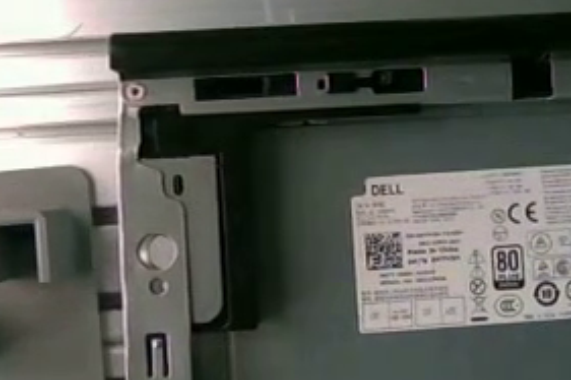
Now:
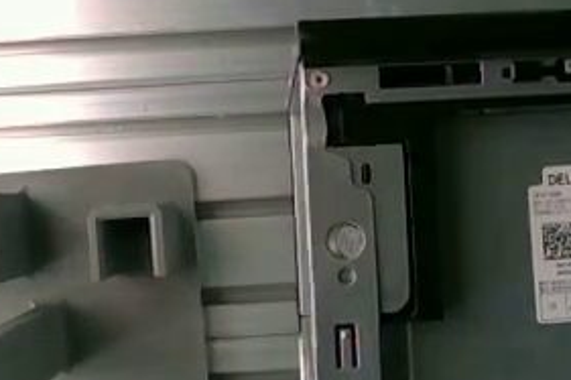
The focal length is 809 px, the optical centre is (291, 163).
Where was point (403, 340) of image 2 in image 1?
[224, 349]
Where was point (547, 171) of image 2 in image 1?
[370, 182]
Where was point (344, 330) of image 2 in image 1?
[155, 339]
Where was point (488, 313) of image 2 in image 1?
[310, 323]
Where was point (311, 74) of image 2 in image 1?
[128, 86]
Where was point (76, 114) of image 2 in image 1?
out of view
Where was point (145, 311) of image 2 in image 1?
[41, 316]
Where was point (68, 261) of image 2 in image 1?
out of view
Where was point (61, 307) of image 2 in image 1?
out of view
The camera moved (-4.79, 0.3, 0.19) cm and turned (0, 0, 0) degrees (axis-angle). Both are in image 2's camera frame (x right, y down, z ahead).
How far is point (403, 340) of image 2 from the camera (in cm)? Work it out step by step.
Match in image 1: (224, 349)
Lens distortion: small
With the camera's turn undone = (224, 349) rotated by (0, 0, 0) degrees = (224, 349)
Disparity in x = 224 - 403 = -179 px
Pixels from centre = 224 - 291 = -67 px
Depth = (focal length × move right - pixels from centre × move ahead) / disparity = (809 × (-4.79) - (-67) × 0.19) / (-179) = (-3875.11 - (-12.73)) / (-179) = -3862.38 / (-179) = 21.6 cm
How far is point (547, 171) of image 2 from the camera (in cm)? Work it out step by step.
Match in image 1: (370, 182)
Lens distortion: small
With the camera's turn undone = (370, 182) rotated by (0, 0, 0) degrees = (370, 182)
Disparity in x = 370 - 547 = -177 px
Pixels from centre = 370 - 291 = 79 px
Depth = (focal length × move right - pixels from centre × move ahead) / disparity = (809 × (-4.79) - 79 × 0.19) / (-177) = (-3875.11 - 15.01) / (-177) = -3890.12 / (-177) = 22.0 cm
